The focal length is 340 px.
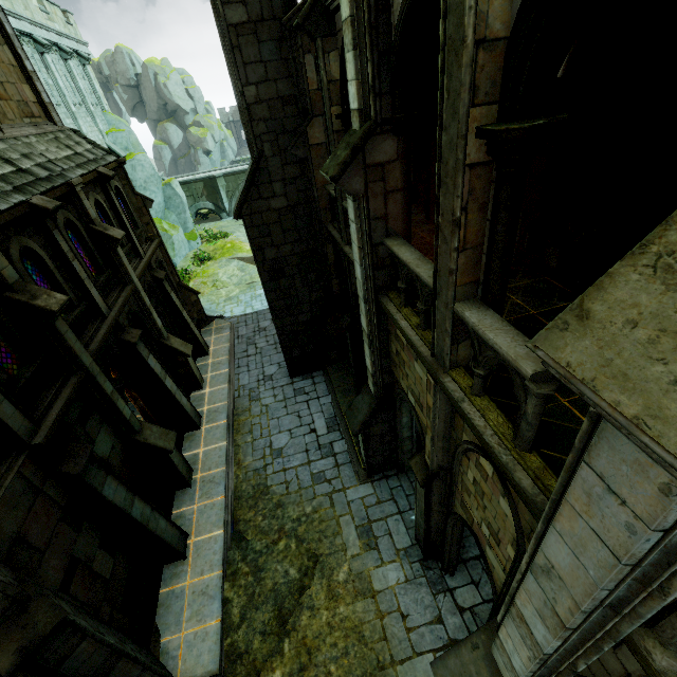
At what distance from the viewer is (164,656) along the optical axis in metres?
8.07

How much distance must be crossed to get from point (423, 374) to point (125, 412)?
8423mm

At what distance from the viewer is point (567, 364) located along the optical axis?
161 cm

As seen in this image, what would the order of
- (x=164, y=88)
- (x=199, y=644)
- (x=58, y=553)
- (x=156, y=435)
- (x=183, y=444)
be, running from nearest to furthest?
(x=58, y=553) < (x=199, y=644) < (x=156, y=435) < (x=183, y=444) < (x=164, y=88)

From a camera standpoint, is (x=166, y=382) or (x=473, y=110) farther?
(x=166, y=382)

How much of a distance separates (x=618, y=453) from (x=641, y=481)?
0.16 metres

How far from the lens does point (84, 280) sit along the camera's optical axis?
9.77 m

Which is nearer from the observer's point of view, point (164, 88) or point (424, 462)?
point (424, 462)

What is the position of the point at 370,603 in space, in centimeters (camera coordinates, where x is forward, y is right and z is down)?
(858, 82, 672)

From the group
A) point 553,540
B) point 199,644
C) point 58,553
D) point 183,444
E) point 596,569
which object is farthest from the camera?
point 183,444

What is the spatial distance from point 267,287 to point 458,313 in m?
9.74

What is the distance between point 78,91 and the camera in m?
21.6

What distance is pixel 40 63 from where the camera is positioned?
18.2 m

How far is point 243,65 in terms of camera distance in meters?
9.29

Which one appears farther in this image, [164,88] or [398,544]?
[164,88]

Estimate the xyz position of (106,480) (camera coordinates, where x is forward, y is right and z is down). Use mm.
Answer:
(7895, -5415, 3318)

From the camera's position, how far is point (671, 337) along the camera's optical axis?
4.46 feet

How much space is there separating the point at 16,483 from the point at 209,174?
37703 mm

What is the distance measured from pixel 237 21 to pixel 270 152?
3052 mm

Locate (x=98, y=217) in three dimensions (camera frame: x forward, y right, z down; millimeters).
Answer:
(11961, -8466, -4280)

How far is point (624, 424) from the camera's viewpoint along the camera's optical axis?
136 cm

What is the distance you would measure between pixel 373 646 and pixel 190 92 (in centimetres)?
7557

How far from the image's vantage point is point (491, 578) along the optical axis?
5.71m
